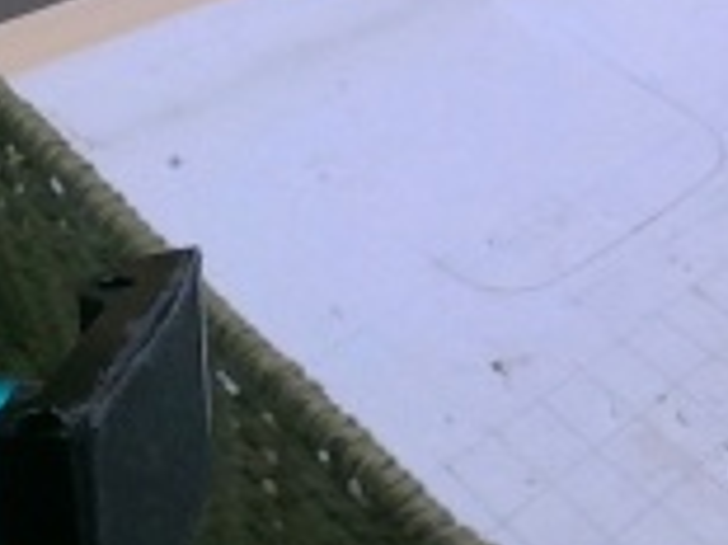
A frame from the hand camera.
The spot at [603, 359] sits 0.331 m from the camera.
The spot at [302, 223] sits 0.376 m from the camera.
The spot at [467, 77] sits 0.443 m from the camera.
The spot at [533, 218] sits 0.380 m from the camera.
The spot at [260, 284] sits 0.352 m from the camera.
The spot at [650, 509] sits 0.292 m from the camera.
The distance between the lens and the spot at [580, 7] is 0.488 m.
